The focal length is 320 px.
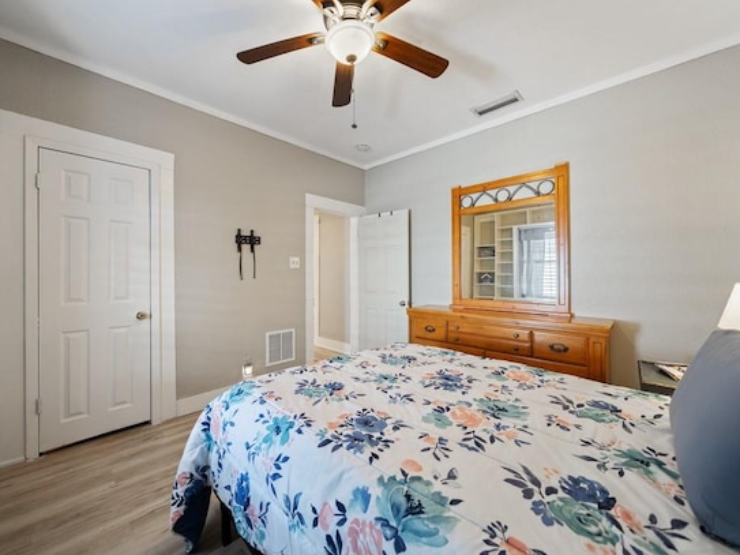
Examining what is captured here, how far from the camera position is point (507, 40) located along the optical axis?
6.83ft

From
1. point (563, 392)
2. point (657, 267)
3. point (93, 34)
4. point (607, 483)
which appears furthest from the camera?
point (657, 267)

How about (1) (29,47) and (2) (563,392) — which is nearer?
(2) (563,392)

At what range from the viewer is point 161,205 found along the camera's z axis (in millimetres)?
2552

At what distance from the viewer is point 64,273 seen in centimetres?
213

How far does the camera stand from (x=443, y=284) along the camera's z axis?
3536 millimetres

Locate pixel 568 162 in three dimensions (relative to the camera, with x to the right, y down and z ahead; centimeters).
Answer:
(166, -96, 275)

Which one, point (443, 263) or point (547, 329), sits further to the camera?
point (443, 263)

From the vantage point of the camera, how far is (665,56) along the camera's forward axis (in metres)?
2.28

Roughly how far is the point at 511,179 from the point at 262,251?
8.23 feet

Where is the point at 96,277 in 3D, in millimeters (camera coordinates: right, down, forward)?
(-1988, 1, 2254)

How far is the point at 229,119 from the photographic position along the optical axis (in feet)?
9.71

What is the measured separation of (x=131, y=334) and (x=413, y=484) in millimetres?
2519

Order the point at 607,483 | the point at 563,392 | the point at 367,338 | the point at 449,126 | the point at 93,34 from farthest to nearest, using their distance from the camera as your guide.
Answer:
1. the point at 367,338
2. the point at 449,126
3. the point at 93,34
4. the point at 563,392
5. the point at 607,483

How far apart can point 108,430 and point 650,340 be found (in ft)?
13.2

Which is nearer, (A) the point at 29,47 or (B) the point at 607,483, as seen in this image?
(B) the point at 607,483

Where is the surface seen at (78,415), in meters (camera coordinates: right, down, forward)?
(-2.06, 0.97, 2.18)

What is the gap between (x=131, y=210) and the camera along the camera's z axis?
2.41 metres

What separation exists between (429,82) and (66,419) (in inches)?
141

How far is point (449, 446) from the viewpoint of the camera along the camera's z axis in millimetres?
989

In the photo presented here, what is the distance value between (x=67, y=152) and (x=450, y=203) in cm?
322

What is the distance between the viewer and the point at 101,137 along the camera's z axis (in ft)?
7.48

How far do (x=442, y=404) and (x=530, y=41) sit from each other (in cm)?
229
